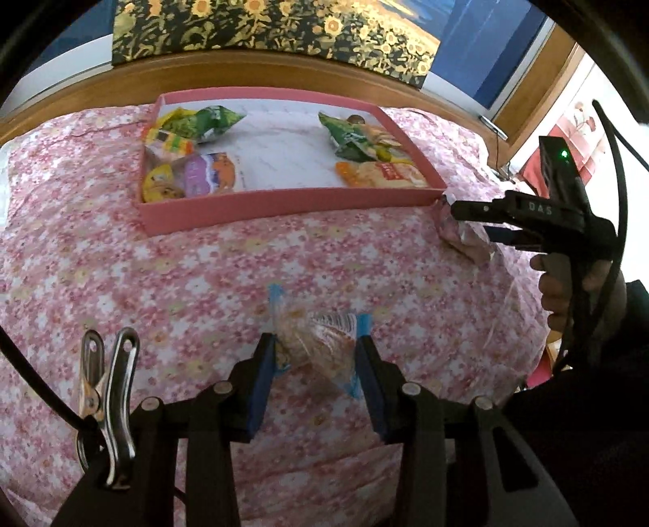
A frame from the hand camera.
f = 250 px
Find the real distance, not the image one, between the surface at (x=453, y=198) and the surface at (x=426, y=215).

roughly 3.9 cm

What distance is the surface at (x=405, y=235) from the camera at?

roughly 20.8 cm

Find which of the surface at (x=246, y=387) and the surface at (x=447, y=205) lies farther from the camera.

the surface at (x=447, y=205)

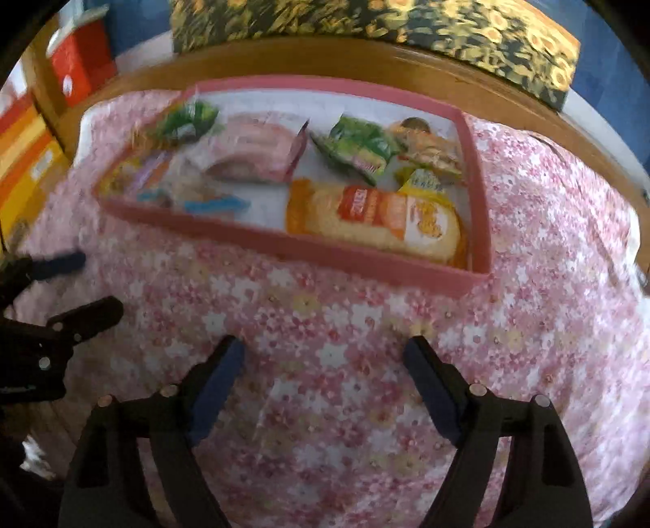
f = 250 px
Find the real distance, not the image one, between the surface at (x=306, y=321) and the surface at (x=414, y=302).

roughly 5.5 cm

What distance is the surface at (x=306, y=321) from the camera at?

roughly 11.6 cm

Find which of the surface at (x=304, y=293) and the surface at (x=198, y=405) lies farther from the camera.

the surface at (x=304, y=293)

